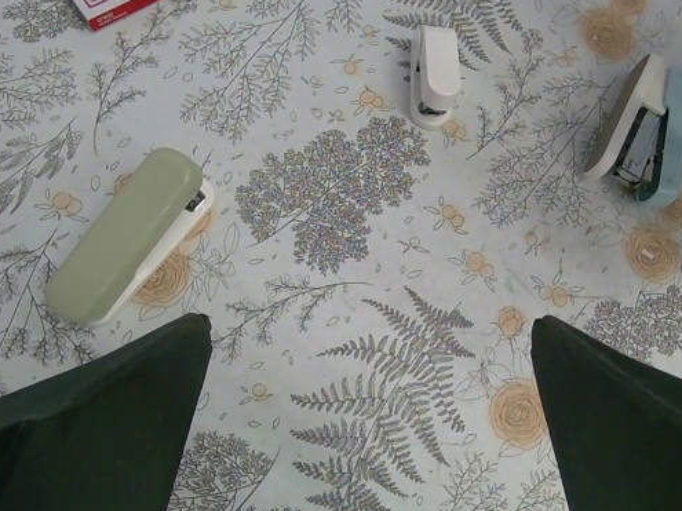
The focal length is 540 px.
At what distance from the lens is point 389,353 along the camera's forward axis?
32.7 centimetres

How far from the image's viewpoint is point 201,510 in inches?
11.81

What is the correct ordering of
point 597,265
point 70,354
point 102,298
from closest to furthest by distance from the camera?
point 102,298, point 70,354, point 597,265

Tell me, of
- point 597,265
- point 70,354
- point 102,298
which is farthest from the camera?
point 597,265

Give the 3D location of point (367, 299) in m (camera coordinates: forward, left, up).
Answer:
(0.333, -0.017, -0.027)

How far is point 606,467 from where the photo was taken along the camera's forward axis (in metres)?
0.098

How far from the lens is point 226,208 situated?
340mm

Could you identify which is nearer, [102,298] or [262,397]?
[102,298]

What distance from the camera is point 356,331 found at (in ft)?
1.077

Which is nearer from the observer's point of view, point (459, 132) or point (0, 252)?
point (0, 252)

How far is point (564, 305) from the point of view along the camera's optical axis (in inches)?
13.46

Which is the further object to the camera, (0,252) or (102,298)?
(0,252)

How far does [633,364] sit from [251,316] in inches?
9.87

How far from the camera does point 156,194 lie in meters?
0.287

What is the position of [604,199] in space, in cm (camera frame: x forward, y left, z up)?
(36.2, -18.4, 4.0)

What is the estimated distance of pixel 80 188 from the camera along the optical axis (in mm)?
336

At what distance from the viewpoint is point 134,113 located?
349mm

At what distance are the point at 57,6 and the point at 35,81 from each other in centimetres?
5.6

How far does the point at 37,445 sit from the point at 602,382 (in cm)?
9.6

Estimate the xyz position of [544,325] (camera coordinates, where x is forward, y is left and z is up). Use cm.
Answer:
(13.9, -5.4, -1.9)

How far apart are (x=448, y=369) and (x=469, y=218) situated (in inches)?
3.93

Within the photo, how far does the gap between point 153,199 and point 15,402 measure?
208mm

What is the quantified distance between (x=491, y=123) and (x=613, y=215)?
0.107m
